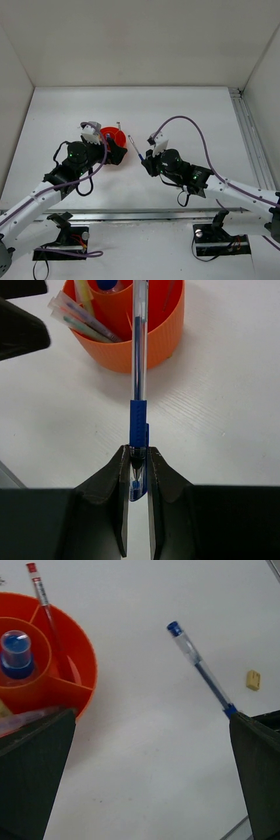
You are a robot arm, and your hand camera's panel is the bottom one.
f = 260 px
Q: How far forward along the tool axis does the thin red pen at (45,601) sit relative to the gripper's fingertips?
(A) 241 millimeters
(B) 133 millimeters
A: (B) 133 millimeters
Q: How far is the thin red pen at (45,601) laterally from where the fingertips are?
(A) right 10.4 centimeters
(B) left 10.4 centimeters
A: (B) left 10.4 centimeters
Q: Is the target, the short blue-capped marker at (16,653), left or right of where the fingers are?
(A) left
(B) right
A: (A) left
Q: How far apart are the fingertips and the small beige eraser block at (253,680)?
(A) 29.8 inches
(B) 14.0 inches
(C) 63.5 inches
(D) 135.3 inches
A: (B) 14.0 inches
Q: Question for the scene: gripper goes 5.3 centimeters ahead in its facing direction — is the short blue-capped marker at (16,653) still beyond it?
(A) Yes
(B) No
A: (B) No
